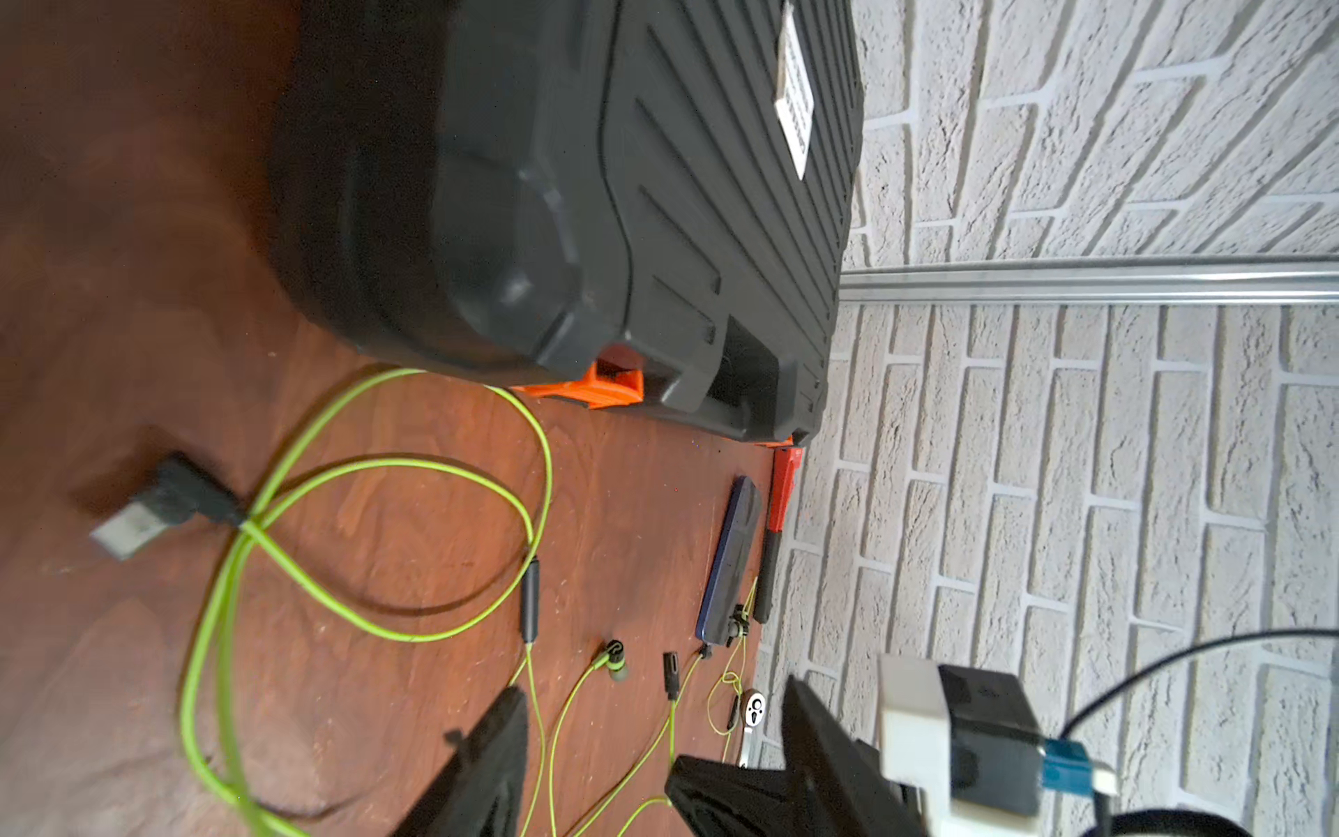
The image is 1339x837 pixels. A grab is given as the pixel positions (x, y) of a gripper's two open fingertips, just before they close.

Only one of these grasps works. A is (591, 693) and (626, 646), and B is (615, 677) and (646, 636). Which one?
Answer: A

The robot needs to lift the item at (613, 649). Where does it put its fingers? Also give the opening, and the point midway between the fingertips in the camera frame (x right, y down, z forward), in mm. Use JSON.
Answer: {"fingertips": [[590, 710], [626, 609]], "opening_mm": 54, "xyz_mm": [-30, 126, 277]}

